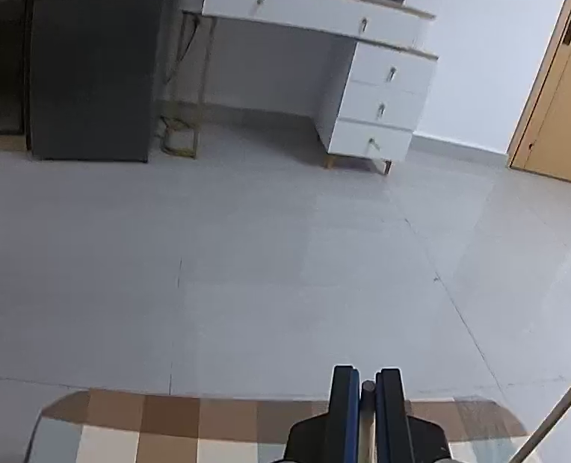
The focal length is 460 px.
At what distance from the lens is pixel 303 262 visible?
1.355 meters

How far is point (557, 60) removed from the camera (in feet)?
7.070

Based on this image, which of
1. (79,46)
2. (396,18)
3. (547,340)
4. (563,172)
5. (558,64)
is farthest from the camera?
(563,172)

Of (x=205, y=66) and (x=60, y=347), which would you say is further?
(x=205, y=66)

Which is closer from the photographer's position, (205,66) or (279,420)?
(279,420)

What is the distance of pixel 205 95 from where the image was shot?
2.124 metres

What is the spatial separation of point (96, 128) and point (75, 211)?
1.245 feet

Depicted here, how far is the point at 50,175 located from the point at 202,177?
0.582 meters

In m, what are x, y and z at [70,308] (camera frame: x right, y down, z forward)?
(-0.532, 0.175, 1.032)

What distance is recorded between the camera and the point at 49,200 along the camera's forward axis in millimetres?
1399

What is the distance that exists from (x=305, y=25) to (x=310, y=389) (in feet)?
3.971

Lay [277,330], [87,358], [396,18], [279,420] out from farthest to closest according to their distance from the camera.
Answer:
1. [396,18]
2. [277,330]
3. [87,358]
4. [279,420]

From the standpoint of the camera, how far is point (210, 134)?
6.648ft

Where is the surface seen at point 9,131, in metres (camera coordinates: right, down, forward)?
(-1.144, -0.425, 1.615)

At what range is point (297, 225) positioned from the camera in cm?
152.3

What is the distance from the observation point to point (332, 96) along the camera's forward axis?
6.168ft

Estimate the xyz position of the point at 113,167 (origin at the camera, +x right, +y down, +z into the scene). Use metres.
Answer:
(-0.655, -0.246, 1.651)

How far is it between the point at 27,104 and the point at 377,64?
134.3 cm

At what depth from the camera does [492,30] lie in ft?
6.726

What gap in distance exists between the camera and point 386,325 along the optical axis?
1177mm

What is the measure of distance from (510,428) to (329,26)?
1.438 m

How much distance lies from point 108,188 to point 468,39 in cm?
181.6
